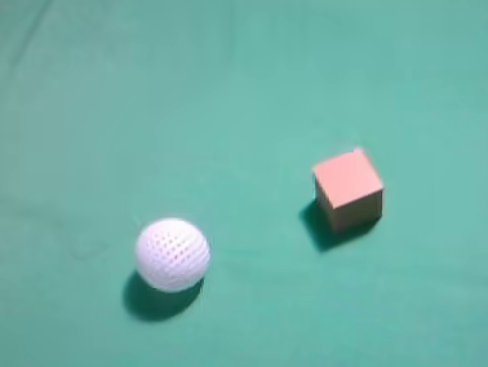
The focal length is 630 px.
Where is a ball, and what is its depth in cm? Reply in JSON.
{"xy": [173, 255], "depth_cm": 33.5}
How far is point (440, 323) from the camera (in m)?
0.341
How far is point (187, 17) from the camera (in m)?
0.463
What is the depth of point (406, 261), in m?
0.359
